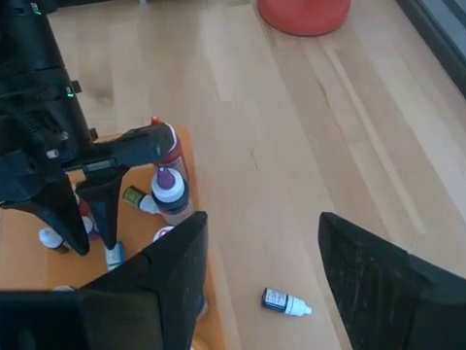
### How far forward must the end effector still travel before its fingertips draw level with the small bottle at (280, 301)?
0.147 m.

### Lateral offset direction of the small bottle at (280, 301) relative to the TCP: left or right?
Right.

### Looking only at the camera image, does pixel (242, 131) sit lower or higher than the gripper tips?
Higher.

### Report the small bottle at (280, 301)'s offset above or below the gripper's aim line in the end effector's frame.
Down: 0.167 m.

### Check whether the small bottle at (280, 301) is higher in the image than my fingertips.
No.

